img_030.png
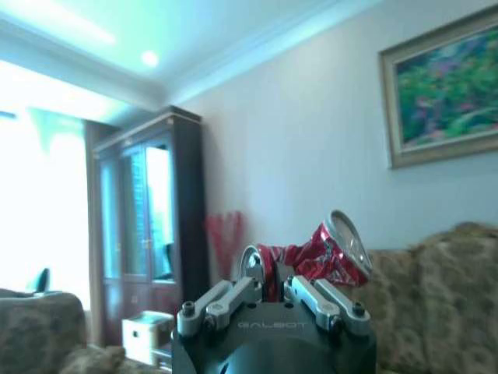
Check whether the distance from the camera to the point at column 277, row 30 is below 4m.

Yes.

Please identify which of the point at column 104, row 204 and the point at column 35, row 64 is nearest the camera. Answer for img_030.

The point at column 35, row 64.

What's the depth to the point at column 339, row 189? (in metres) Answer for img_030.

2.0m.

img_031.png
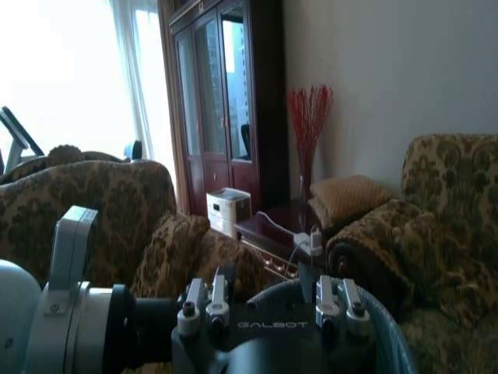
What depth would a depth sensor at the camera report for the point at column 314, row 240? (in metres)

1.4m.

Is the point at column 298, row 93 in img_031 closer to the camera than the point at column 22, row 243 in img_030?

Yes.

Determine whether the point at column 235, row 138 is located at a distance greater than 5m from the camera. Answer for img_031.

No.

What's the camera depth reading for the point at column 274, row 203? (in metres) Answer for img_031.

2.5m.

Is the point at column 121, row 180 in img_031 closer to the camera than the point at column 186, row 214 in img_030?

Yes.

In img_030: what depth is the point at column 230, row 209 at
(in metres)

2.6m.

